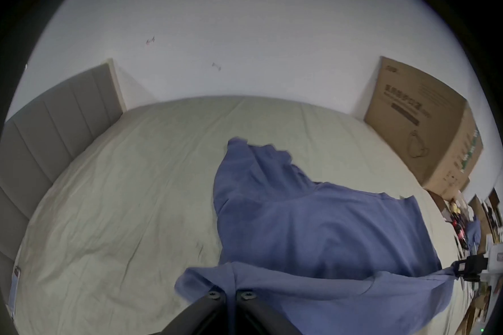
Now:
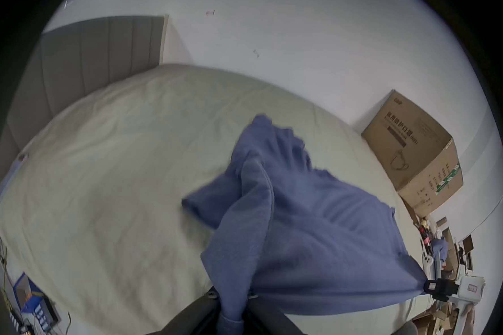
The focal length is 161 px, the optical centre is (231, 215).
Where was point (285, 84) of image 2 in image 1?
[262, 91]
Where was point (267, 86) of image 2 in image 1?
[241, 102]
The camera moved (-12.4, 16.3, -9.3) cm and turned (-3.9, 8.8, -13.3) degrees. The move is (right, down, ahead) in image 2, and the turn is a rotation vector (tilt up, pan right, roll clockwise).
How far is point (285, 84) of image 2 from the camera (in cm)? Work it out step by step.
Match in image 1: (262, 91)
Lens distortion: too large to triangulate
Depth: about 75.2 cm
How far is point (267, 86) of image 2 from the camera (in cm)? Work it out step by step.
Match in image 1: (241, 102)
Lens distortion: too large to triangulate
Depth: about 67.5 cm
